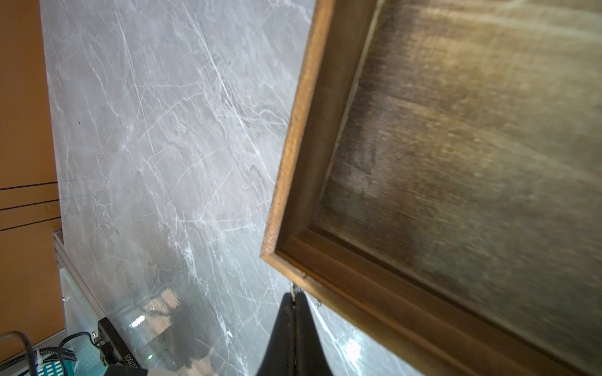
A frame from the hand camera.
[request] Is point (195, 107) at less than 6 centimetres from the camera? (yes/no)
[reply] no
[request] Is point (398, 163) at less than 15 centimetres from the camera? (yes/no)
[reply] yes
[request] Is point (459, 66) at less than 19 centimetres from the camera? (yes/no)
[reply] yes
